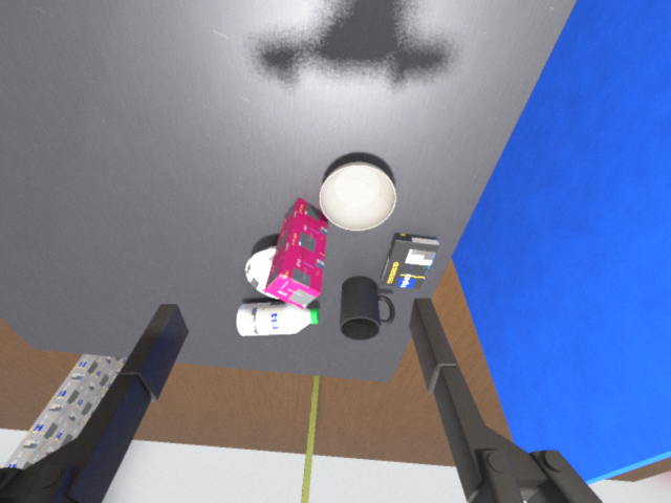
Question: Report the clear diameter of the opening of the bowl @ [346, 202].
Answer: 4 inches

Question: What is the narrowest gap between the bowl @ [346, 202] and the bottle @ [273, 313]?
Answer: 9 inches

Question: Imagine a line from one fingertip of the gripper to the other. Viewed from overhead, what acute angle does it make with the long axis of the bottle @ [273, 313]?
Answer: 8°

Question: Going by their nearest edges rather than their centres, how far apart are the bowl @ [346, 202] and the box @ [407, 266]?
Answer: 2 inches

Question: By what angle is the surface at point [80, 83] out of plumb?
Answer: 90°

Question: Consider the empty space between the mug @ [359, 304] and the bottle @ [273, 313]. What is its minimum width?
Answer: 2 inches

